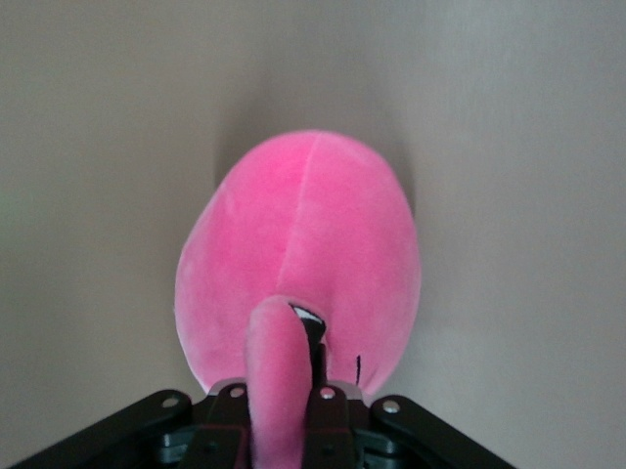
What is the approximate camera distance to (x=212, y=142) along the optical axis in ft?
0.928

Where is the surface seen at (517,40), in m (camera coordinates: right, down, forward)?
(0.118, -0.115, 0.218)

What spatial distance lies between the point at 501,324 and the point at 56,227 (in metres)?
0.389

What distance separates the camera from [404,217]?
0.699ft

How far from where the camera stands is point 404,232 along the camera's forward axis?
20.3cm

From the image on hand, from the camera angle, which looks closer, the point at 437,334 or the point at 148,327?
the point at 437,334

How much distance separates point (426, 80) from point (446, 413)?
0.839 feet

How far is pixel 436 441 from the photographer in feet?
0.317

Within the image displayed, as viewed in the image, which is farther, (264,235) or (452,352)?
(452,352)

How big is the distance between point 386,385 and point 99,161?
0.303m

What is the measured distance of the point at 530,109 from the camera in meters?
0.228

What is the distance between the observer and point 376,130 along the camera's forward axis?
25.2cm

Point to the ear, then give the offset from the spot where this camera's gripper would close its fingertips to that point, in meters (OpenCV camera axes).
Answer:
(275, 375), offset (-0.002, -0.022, -0.053)

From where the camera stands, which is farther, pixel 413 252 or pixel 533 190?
pixel 533 190

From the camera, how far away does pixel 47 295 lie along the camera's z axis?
0.378 meters

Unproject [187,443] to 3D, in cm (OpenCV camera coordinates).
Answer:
(-3.7, 5.9, 10.8)

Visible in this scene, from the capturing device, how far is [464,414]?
11.96 inches

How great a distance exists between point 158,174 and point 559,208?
291 millimetres
